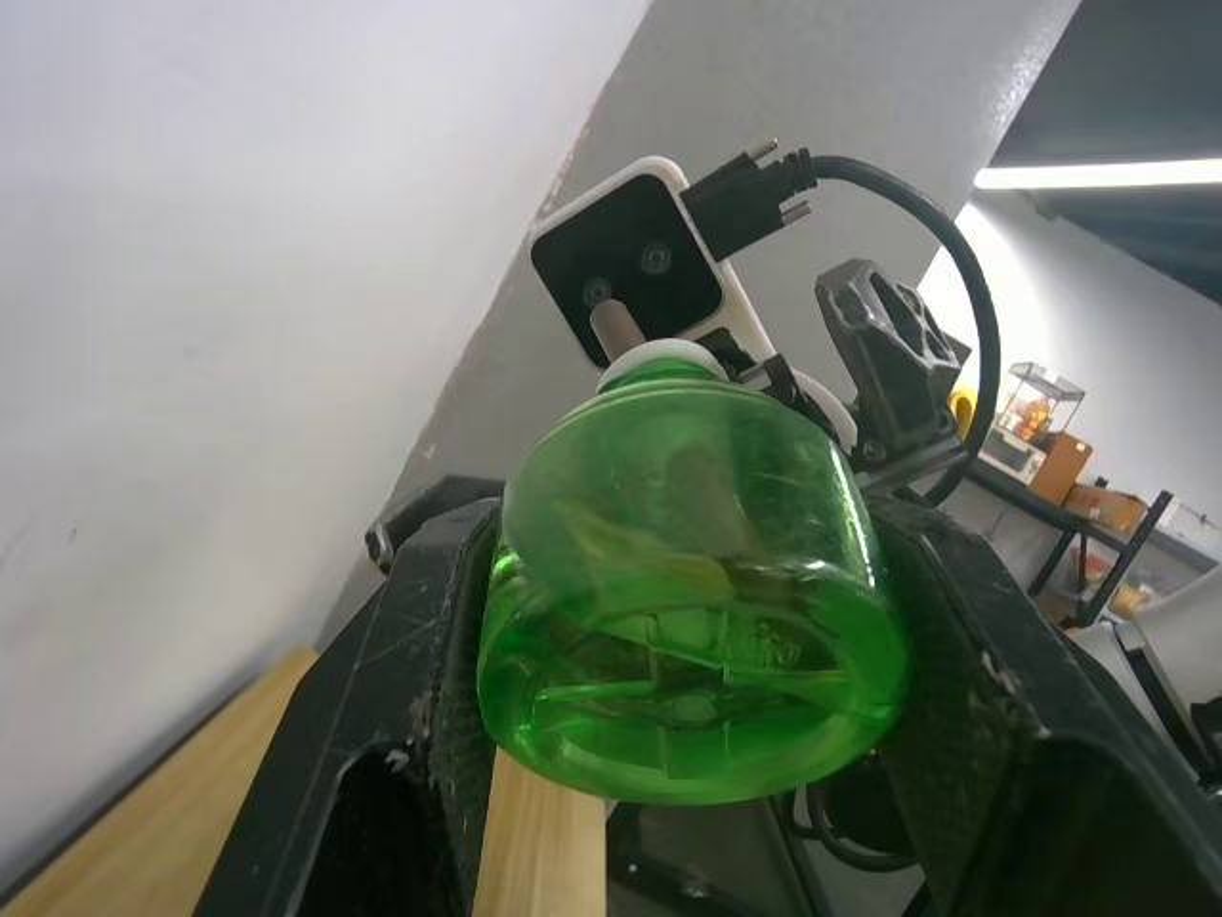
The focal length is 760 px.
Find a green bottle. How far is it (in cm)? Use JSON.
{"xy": [701, 501], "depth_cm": 7.3}
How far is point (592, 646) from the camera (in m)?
0.071
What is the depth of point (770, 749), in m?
0.078
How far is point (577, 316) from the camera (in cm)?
21.3
